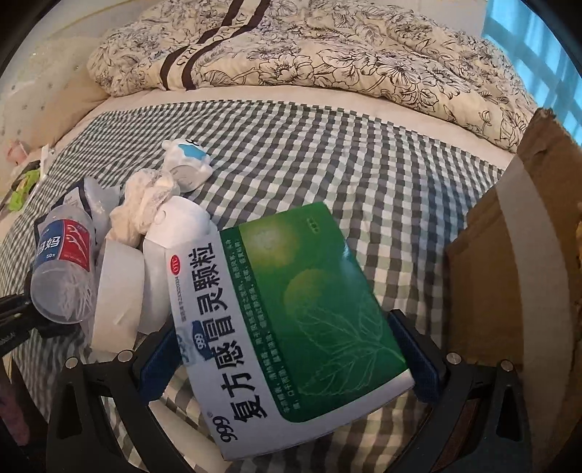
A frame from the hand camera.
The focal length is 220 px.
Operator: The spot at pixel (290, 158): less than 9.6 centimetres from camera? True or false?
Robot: False
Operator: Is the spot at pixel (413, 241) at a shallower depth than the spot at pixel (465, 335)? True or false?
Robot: False
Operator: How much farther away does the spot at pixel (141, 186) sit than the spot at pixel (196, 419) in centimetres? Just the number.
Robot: 3.5
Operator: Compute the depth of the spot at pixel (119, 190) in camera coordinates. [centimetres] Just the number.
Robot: 21.7
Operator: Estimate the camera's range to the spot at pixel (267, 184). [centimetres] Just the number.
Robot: 21.2
